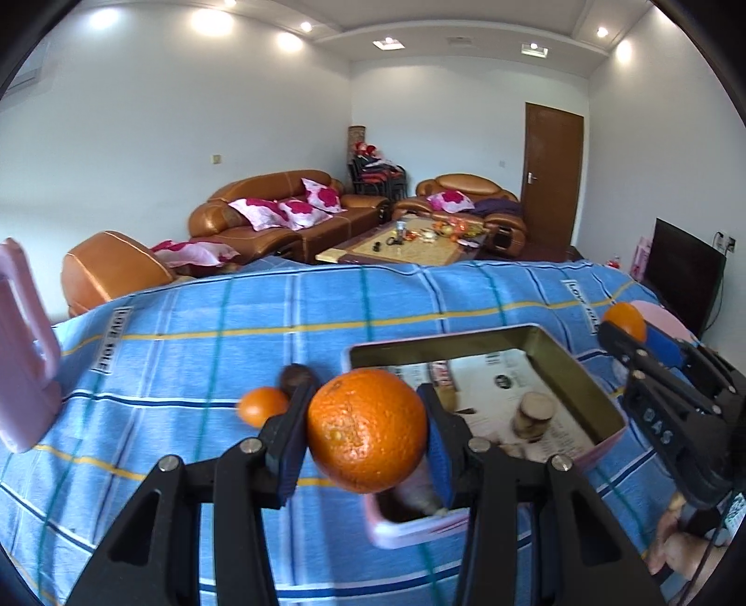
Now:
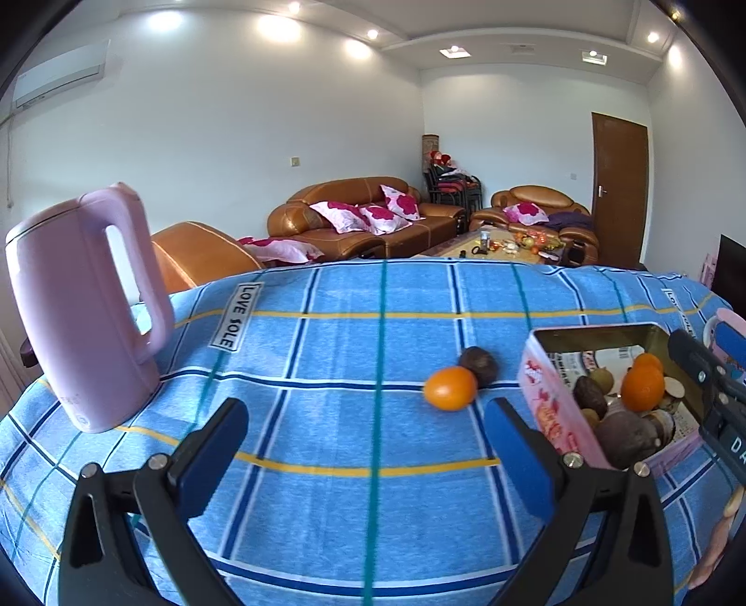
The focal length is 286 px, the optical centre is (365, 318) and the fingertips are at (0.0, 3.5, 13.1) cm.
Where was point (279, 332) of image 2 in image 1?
[139, 354]
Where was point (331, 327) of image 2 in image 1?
[178, 348]
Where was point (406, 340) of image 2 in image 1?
[239, 358]
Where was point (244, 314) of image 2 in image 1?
[116, 339]
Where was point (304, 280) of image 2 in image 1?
[162, 302]
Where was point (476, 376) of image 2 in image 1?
[287, 395]
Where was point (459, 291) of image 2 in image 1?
[296, 303]
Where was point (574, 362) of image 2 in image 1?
[419, 374]
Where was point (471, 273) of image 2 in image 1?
[313, 283]
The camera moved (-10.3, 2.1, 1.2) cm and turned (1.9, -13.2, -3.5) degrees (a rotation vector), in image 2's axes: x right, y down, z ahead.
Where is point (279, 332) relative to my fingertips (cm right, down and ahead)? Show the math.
Same point in image 1: (139, 354)
Lens distortion: too large to triangulate
Estimated depth ≈ 27.3 cm
Right of the camera ≈ -8.5 cm
Down from the camera ≈ 1.3 cm
From the fingertips = (right, down, depth) - fingertips = (-8.5, 1.3, 27.3) - (0.0, 3.5, 13.1) = (-8.5, -2.2, 14.2) cm
Between the fingers? no
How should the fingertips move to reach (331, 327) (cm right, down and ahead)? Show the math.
Same point in image 1: (178, 348)
Lens distortion: too large to triangulate
Estimated depth ≈ 27.5 cm
Right of the camera = (x - centre x) × depth / focal length = (331 - 365) × 27.5 / 286 = -3.3 cm
Down from the camera = (y - centre y) × depth / focal length = (327 - 318) × 27.5 / 286 = 0.9 cm
From the fingertips = (right, down, depth) - fingertips = (-3.3, 0.9, 27.5) - (0.0, 3.5, 13.1) = (-3.3, -2.6, 14.4) cm
Between the fingers? no
